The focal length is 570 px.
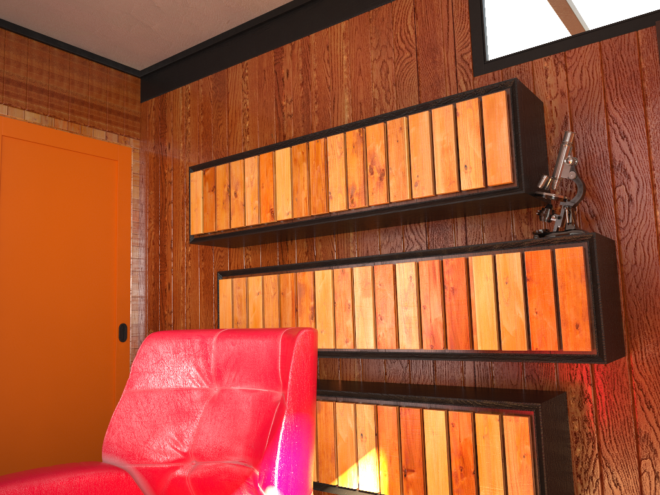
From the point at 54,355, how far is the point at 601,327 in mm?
2707

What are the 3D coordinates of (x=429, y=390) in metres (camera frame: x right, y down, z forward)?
(0.38, 0.54, 2.15)

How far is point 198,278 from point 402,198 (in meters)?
1.54

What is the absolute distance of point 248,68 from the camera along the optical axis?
310 centimetres

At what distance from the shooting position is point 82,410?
3.18 metres

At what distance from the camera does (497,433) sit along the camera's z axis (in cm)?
182

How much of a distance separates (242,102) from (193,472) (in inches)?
84.6

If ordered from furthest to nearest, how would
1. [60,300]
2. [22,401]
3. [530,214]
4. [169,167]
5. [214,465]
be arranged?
[169,167], [60,300], [22,401], [530,214], [214,465]

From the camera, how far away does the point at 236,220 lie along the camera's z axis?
261cm

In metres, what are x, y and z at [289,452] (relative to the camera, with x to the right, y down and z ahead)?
(-0.08, 0.41, 1.14)

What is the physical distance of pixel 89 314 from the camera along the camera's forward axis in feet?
10.7

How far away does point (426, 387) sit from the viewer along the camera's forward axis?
2.25 metres

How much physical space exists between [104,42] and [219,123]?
83cm

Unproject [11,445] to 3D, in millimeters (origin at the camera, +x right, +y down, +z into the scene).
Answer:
(-1598, 996, 2872)

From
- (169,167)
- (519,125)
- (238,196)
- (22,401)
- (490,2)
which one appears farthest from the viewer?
(169,167)

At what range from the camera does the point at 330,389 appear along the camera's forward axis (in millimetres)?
2269

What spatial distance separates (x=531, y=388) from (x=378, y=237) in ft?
2.89

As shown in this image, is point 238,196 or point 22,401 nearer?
point 238,196

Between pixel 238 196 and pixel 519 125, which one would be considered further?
pixel 238 196

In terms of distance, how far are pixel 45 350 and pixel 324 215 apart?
179 cm

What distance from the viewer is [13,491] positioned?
119 centimetres

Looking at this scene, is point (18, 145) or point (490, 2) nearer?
point (490, 2)

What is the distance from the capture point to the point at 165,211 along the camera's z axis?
3431 mm
